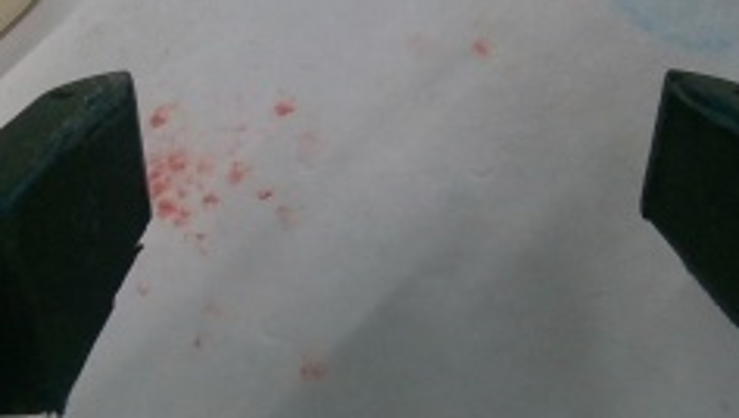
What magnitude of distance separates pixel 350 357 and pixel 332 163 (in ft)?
0.13

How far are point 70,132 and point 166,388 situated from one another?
2.69 inches

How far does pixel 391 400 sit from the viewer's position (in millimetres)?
121

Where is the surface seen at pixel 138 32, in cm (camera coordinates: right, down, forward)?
(-6.1, -4.7, 17.5)

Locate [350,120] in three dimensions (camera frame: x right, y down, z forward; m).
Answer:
(-0.004, -0.019, 0.146)

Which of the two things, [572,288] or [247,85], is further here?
[247,85]

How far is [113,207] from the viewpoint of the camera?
0.302 feet

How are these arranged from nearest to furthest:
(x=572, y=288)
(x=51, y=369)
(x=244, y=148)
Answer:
(x=51, y=369), (x=572, y=288), (x=244, y=148)

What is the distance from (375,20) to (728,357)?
99mm

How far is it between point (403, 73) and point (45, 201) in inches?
3.56

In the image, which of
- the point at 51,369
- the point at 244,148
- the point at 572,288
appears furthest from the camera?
the point at 244,148

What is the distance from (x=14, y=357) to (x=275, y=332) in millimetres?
64

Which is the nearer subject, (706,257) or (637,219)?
(706,257)

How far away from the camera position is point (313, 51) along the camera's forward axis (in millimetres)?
157

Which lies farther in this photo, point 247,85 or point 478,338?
point 247,85

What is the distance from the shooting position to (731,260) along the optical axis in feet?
0.28

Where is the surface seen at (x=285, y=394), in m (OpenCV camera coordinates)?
(-0.015, 0.034, 0.127)

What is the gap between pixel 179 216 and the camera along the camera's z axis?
0.487 ft

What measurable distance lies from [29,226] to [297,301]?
0.07 meters

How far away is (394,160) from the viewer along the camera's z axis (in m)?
0.14

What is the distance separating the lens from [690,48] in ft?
0.43

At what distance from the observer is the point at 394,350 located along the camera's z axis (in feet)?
0.41

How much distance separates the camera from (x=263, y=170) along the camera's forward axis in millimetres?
147
